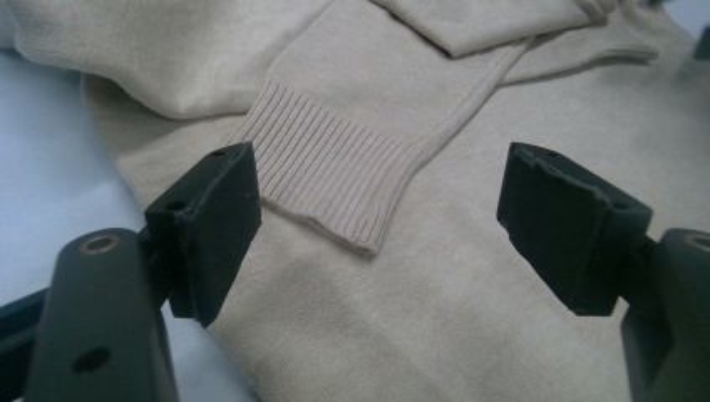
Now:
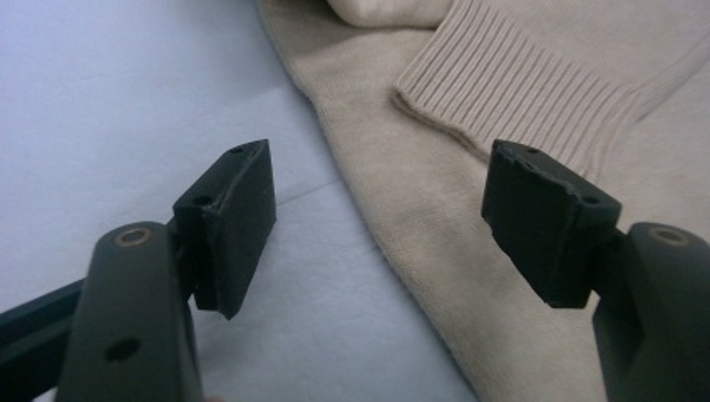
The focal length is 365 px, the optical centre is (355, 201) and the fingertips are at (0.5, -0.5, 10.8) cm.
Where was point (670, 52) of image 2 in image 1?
[443, 111]
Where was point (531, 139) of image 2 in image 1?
[324, 195]
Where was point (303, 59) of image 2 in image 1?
[128, 154]
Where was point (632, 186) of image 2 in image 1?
[416, 220]
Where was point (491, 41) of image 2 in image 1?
[294, 119]
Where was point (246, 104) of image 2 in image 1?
[76, 200]
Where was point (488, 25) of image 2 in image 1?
[291, 107]
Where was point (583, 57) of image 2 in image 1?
[375, 123]
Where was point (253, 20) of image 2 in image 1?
[83, 125]
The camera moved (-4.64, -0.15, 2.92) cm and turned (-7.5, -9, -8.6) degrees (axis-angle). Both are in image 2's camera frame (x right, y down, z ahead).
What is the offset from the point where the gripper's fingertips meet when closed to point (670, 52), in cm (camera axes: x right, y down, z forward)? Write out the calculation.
Match in image 1: (443, 111)
Lens distortion: small
With the camera's turn undone = (443, 111) rotated by (7.5, 9, 8.6) degrees = (529, 72)
Parallax in x = 529 − 670 = -141 px
Pixels from centre = 529 − 355 = 174 px
Depth = (focal length × move right − pixels from centre × move ahead) ÷ parallax = (365 × (-4.64) − 174 × 2.92) ÷ (-141) = (-1693.6 − 508.08) ÷ (-141) = -2201.68 ÷ (-141) = 15.6 cm
Right of the camera = (x − centre x) × depth ÷ focal length = (670 − 355) × 15.6 ÷ 365 = 13.5 cm
Down from the camera = (y − centre y) × depth ÷ focal length = (52 − 201) × 15.6 ÷ 365 = -6.4 cm
From the fingertips = (right, down, depth) − fingertips = (13.5, -6.4, 15.6) − (0.5, -0.5, 10.8) = (13.0, -5.9, 4.8) cm
If I closed now, would that point be between the fingertips? no
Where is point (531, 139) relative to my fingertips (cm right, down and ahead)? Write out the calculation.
Match in image 1: (324, 195)
Lens distortion: small
With the camera's turn undone = (324, 195) rotated by (7.5, 9, 8.6) degrees = (386, 147)
Parallax in x = 386 − 531 = -145 px
Pixels from centre = 386 − 355 = 31 px
Depth = (focal length × move right − pixels from centre × move ahead) ÷ parallax = (365 × (-4.64) − 31 × 2.92) ÷ (-145) = (-1693.6 − 90.52) ÷ (-145) = -1784.12 ÷ (-145) = 12.3 cm
Right of the camera = (x − centre x) × depth ÷ focal length = (531 − 355) × 12.3 ÷ 365 = 5.9 cm
Down from the camera = (y − centre y) × depth ÷ focal length = (139 − 201) × 12.3 ÷ 365 = -2.1 cm
From the fingertips = (right, down, depth) − fingertips = (5.9, -2.1, 12.3) − (0.5, -0.5, 10.8) = (5.4, -1.6, 1.5) cm
If I closed now, would that point be between the fingertips? no
